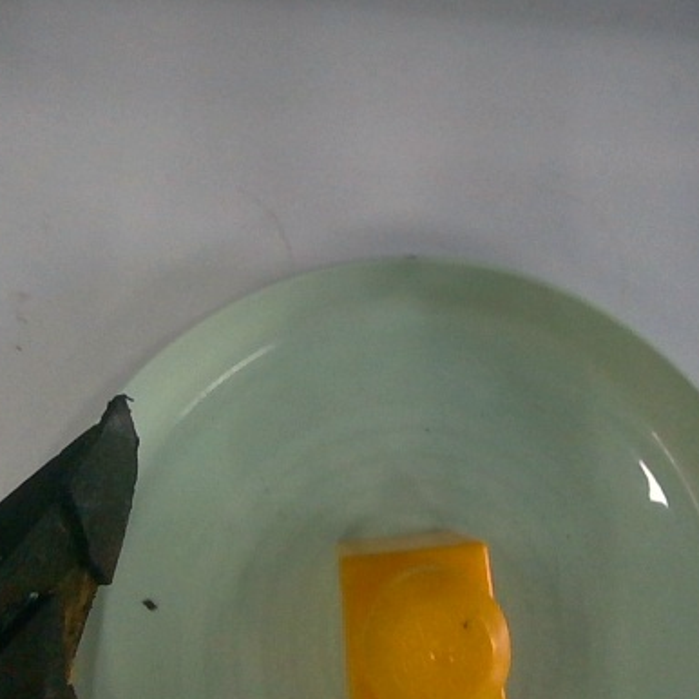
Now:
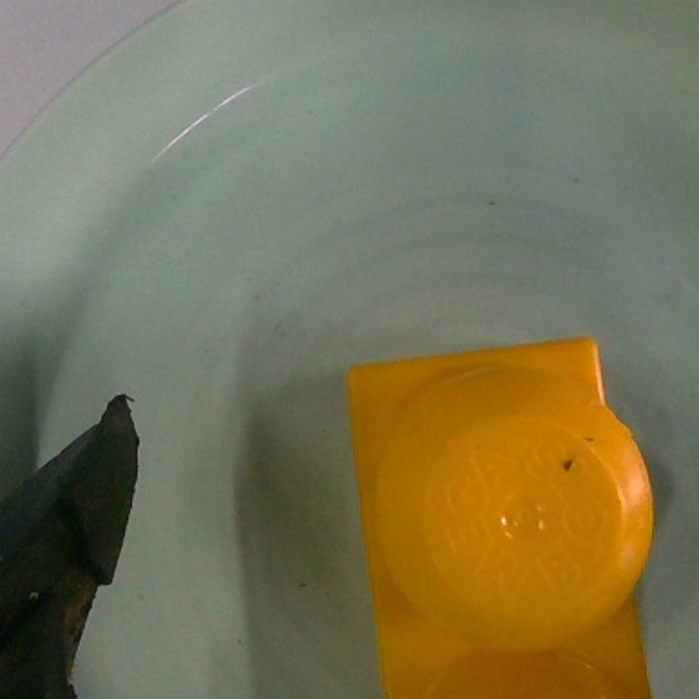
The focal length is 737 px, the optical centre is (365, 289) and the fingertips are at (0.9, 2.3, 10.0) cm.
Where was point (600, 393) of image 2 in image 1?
[488, 578]
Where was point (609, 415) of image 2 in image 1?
[489, 596]
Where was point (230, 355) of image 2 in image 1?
[247, 532]
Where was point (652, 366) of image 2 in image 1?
[529, 548]
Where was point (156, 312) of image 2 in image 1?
[196, 500]
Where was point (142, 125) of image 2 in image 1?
[195, 374]
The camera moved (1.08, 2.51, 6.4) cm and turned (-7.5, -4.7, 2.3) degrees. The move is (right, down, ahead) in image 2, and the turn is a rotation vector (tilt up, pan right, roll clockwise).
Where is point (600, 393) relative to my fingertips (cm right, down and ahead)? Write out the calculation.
Match in image 1: (488, 578)
Lens distortion: small
Corrected for the turn = (488, 578) rotated by (7.5, 4.7, -2.3) degrees = (554, 469)
Shift in y = 469 - 393 = 76 px
Pixels from centre = 469 - 289 = 180 px
Depth = (focal length * move down - pixels from centre * move ahead) / shift = (737 * 2.51 - 180 * 6.4) / 76 = (1849.87 - 1152) / 76 = 697.87 / 76 = 9.2 cm
Right of the camera = (x - centre x) * depth / focal length = (600 - 365) * 9.2 / 737 = 2.9 cm
Down from the camera = (y - centre y) * depth / focal length = (393 - 289) * 9.2 / 737 = 1.3 cm
From the fingertips = (right, down, depth) - fingertips = (2.9, 1.3, 9.2) - (0.9, 2.3, 10.0) = (2.0, -1.0, -0.8) cm
Between the fingers? maybe
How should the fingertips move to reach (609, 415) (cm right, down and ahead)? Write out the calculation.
Match in image 1: (489, 596)
Lens distortion: small
Corrected for the turn = (489, 596) rotated by (7.5, 4.7, -2.3) degrees = (555, 486)
Shift in y = 486 - 415 = 71 px
Pixels from centre = 486 - 289 = 197 px
Depth = (focal length * move down - pixels from centre * move ahead) / shift = (737 * 2.51 - 197 * 6.4) / 71 = (1849.87 - 1260.8) / 71 = 589.07 / 71 = 8.3 cm
Right of the camera = (x - centre x) * depth / focal length = (609 - 365) * 8.3 / 737 = 2.7 cm
Down from the camera = (y - centre y) * depth / focal length = (415 - 289) * 8.3 / 737 = 1.4 cm
From the fingertips = (right, down, depth) - fingertips = (2.7, 1.4, 8.3) - (0.9, 2.3, 10.0) = (1.8, -0.9, -1.7) cm
Between the fingers? maybe
